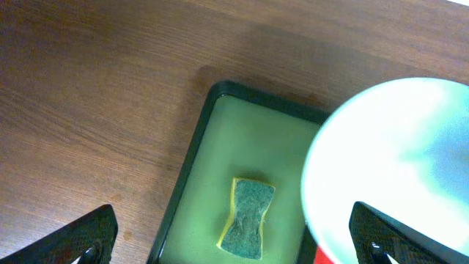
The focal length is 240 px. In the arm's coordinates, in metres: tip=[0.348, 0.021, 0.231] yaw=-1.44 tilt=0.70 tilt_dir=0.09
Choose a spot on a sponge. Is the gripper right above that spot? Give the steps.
Sponge: at (239, 241)
Where the gripper would land: (227, 198)
Error right in the picture: about 0.015 m
Error up in the picture: about -0.051 m
Picture right, in the arm's axes = (cos(yaw), sin(yaw)) = (cos(-1.44), sin(-1.44)) = (0.130, -0.991)
Picture up, in the arm's axes = (-sin(yaw), cos(yaw)) = (0.991, 0.130)
Move = error right * picture right + error up * picture up = 0.015 * (0.130, -0.991) + (-0.051) * (0.991, 0.130) = (-0.049, -0.021) m
Target = tip + move = (0.348, 0.021) + (-0.049, -0.021) = (0.299, 0.000) m
Length of the move = sqrt((-0.049)^2 + (-0.021)^2) = 0.053 m
Lined up (within 0.02 m)? 0.053 >= 0.02, so no
